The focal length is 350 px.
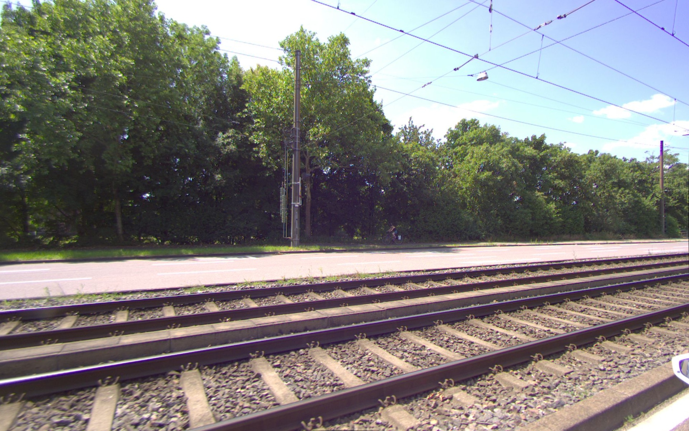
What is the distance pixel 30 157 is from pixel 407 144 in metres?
25.5

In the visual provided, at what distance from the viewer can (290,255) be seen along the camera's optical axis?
15699mm

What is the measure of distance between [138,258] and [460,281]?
1239cm

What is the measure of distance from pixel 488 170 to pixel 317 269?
27090 millimetres

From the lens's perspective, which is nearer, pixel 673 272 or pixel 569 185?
pixel 673 272

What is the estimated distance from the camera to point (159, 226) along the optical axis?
76.1ft

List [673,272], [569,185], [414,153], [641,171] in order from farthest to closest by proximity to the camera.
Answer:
[641,171]
[569,185]
[414,153]
[673,272]

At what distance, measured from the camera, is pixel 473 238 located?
3077 centimetres

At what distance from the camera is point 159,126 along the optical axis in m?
23.1

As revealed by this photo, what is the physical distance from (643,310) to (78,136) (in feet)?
75.5

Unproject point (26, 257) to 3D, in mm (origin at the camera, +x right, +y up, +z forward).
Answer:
(-12966, -1533, 14261)

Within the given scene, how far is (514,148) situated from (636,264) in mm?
29358

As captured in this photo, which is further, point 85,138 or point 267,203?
point 267,203

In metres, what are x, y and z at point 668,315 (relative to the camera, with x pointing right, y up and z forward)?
(5.03, -1.46, 5.53)

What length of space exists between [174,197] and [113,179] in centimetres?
357

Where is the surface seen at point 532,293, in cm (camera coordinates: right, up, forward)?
(341, -133, 651)

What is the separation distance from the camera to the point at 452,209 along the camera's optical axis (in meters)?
32.0

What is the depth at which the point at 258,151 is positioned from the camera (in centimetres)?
2321

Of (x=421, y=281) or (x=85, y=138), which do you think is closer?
(x=421, y=281)

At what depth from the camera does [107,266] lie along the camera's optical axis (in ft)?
36.3

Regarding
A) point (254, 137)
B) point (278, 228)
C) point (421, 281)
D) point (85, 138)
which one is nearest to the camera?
point (421, 281)

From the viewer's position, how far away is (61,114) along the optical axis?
18.2 meters

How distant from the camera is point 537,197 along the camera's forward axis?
35552 mm
